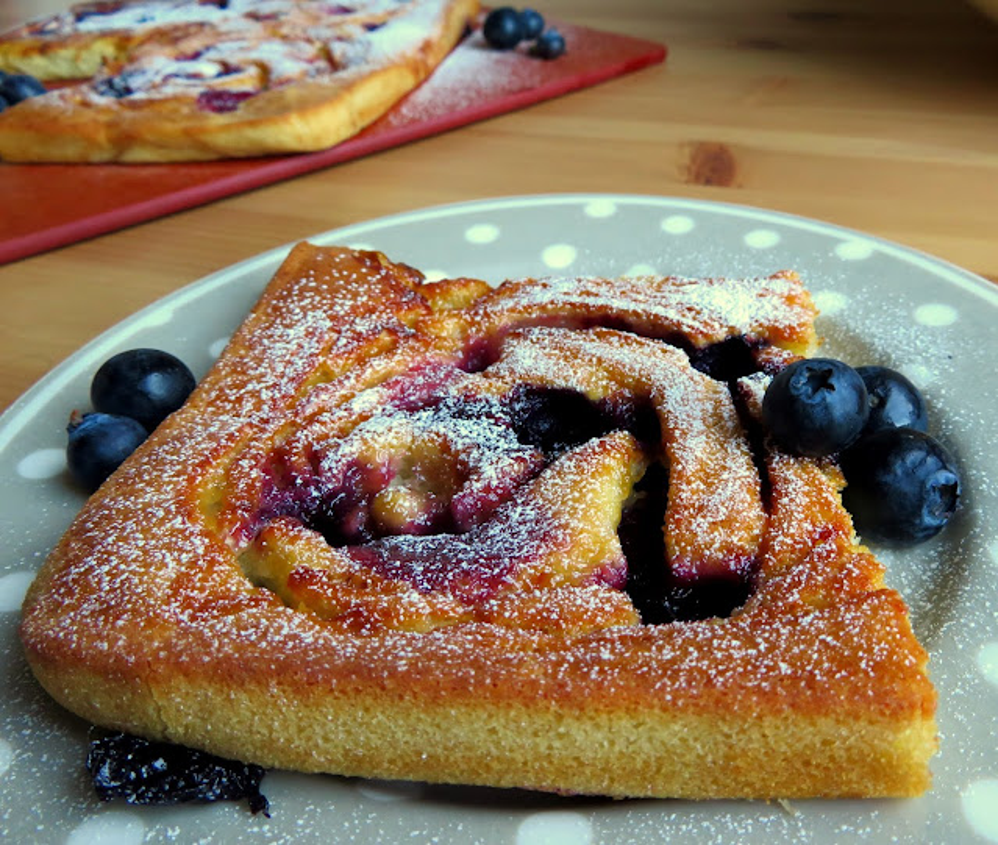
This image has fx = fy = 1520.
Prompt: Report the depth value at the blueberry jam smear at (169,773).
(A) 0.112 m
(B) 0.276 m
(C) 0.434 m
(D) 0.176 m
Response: (D) 0.176 m

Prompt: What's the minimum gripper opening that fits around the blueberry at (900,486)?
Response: 0.015 m

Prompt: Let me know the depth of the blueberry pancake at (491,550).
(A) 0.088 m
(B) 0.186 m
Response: (B) 0.186 m

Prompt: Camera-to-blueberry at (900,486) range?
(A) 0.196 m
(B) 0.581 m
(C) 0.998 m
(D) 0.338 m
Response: (A) 0.196 m

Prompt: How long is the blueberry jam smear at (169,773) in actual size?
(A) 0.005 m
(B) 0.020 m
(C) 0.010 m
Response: (B) 0.020 m

